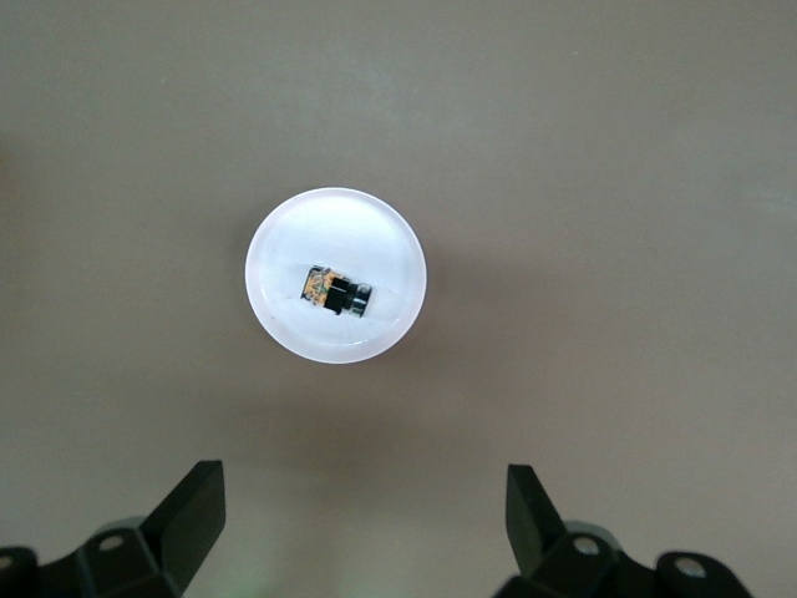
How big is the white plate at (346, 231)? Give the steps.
True size ~ 18.4 cm
Opposite edges: (245, 275), (425, 275)
Size in the image = 425 - 245 = 180 px
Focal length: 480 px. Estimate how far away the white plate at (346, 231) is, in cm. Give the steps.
Distance = focal length * true size / size in the image = 480 * 18.4 / 180 = 49.1 cm
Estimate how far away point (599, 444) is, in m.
0.572
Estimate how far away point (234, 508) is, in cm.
57.2
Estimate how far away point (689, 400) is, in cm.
56.4
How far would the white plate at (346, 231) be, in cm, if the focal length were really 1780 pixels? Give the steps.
Distance = focal length * true size / size in the image = 1780 * 18.4 / 180 = 182.0 cm
